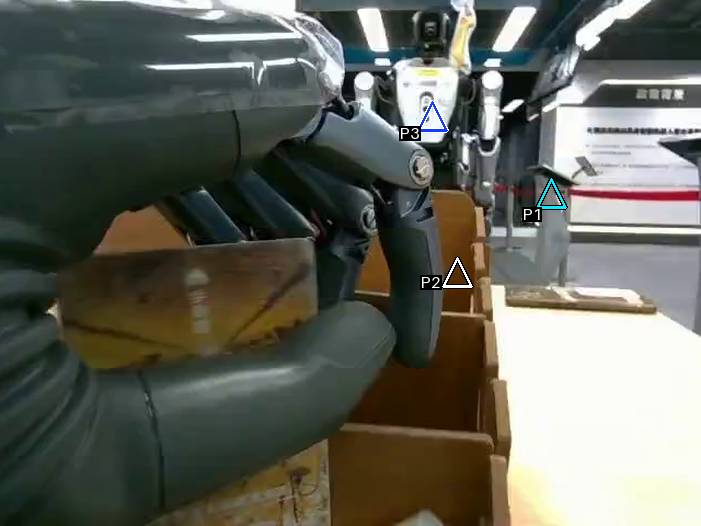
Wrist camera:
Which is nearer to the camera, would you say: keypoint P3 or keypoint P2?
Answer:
keypoint P2
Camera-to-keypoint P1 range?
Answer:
3.30 meters
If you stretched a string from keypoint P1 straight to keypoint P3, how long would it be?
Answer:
1.74 meters
